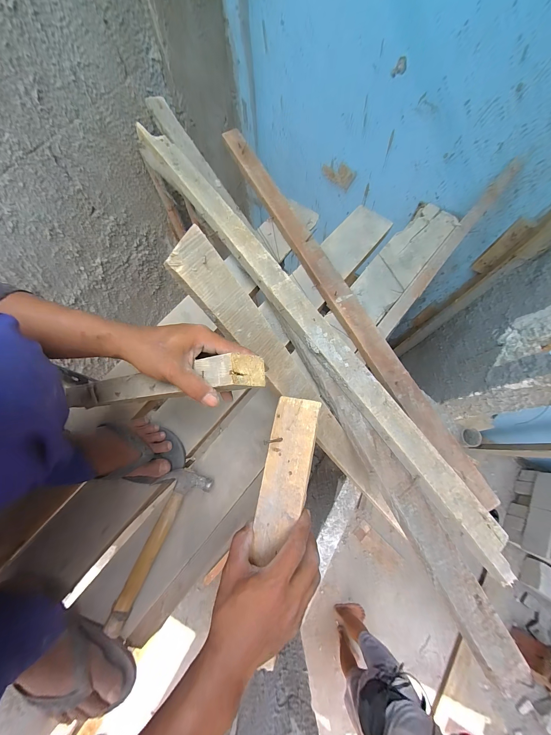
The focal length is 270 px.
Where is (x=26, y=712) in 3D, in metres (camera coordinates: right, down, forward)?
(-0.379, 0.523, 0.407)

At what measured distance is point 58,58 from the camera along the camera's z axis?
59.0cm

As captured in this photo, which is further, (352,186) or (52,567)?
(352,186)

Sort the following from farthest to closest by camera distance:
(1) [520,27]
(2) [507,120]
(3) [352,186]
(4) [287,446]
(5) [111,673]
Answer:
(3) [352,186] → (2) [507,120] → (1) [520,27] → (5) [111,673] → (4) [287,446]

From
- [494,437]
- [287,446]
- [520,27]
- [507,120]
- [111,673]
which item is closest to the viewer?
[287,446]

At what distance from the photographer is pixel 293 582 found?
0.959 ft

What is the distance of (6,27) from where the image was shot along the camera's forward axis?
0.514 m

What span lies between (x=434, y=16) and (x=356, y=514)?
2516 millimetres

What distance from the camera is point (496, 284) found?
915 mm

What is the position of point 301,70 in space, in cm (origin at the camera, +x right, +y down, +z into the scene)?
(8.7, -98.7, 89.3)

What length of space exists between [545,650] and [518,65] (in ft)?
9.332

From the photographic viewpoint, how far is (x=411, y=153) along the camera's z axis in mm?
909

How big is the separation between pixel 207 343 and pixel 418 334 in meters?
1.354

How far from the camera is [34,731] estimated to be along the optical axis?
39.8 centimetres

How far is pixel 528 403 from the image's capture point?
638 mm

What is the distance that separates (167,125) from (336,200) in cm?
70.1

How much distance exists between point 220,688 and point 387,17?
53.36 inches

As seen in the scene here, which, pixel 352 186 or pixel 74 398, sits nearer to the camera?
pixel 74 398

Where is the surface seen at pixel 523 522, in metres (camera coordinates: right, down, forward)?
(1.800, 1.126, 1.947)

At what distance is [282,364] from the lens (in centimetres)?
42.4

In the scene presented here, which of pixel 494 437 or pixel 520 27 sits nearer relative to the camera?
pixel 520 27

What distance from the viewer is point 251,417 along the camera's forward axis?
0.548 m

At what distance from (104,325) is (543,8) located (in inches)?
43.01
